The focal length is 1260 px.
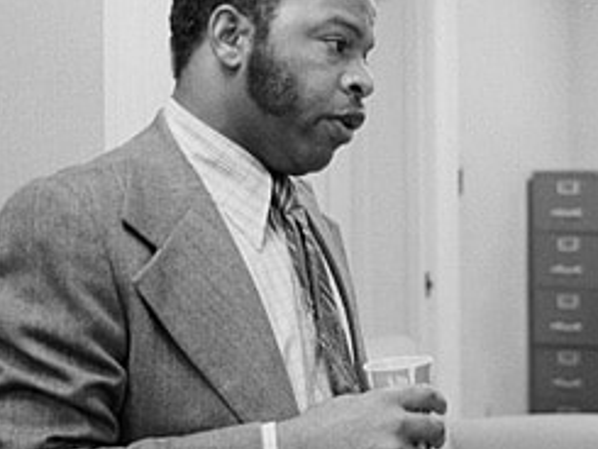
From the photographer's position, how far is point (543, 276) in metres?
6.07

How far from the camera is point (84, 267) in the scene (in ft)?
4.13

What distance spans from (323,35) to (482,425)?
315cm

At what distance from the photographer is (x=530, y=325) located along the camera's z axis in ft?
20.1

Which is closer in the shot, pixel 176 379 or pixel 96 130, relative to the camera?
pixel 176 379

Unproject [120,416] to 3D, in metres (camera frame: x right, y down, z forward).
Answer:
(-0.18, 0.19, 1.31)

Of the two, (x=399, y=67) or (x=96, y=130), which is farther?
(x=399, y=67)

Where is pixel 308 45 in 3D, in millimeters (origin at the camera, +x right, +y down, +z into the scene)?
(11, -195, 1371)

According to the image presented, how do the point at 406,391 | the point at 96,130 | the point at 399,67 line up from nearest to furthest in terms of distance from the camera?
the point at 406,391 → the point at 96,130 → the point at 399,67

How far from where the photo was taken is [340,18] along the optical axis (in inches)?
54.4

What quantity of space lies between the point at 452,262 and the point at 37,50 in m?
3.41

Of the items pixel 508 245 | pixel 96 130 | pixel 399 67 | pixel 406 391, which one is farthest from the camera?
pixel 508 245

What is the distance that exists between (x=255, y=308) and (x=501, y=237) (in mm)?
4623

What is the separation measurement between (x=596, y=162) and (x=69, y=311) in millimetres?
5927

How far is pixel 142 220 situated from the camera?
130 centimetres

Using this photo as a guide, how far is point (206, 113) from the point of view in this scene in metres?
1.42

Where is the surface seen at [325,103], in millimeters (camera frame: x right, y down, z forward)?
(30, -132, 1378)

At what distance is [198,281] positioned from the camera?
1296 mm

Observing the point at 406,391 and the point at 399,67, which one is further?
the point at 399,67

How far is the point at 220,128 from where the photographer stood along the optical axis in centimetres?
141

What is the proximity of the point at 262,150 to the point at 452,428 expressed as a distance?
3099 millimetres

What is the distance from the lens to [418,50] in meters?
4.96

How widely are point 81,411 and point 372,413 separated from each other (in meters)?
0.28
